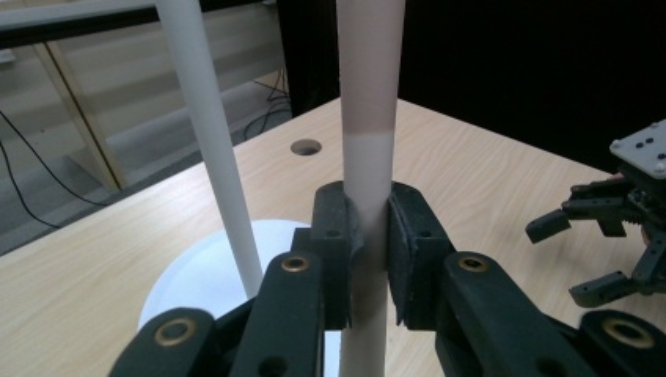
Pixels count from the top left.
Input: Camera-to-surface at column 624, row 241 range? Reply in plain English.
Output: 39.0 centimeters, roughly.
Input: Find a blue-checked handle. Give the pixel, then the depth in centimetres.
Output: I can't spot any blue-checked handle.
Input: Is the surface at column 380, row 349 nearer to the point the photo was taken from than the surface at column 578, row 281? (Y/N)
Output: Y
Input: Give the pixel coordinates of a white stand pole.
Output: column 209, row 134
